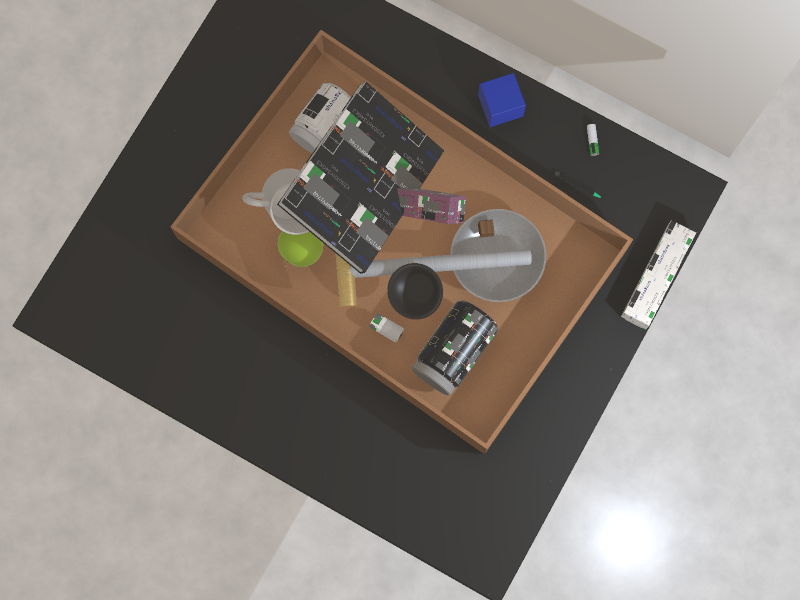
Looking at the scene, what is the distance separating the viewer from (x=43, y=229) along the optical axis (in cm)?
306.9

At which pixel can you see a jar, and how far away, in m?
[318, 116], 2.391 m

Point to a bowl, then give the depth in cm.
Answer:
(415, 291), 234.7 cm

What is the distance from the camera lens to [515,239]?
7.912 ft

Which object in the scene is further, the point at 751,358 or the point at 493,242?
the point at 751,358

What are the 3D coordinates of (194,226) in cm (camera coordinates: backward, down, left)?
(-242.4, -11.8, 33.1)

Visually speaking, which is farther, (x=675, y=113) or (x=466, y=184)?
(x=675, y=113)

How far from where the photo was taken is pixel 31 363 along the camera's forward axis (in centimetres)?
301.3

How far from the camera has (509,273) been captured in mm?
2402

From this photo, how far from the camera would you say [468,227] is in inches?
94.35

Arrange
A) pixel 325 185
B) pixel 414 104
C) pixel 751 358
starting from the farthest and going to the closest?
pixel 751 358
pixel 414 104
pixel 325 185

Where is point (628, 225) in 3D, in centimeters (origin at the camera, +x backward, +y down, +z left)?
(-242.5, -12.0, -36.8)

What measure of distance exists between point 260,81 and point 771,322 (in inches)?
46.81

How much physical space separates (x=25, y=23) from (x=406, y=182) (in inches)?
47.41

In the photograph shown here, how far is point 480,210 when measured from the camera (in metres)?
2.428

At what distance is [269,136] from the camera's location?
245.4 cm

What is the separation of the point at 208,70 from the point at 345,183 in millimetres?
357

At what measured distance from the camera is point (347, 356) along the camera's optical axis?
236.4 centimetres

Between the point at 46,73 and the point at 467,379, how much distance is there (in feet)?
4.217
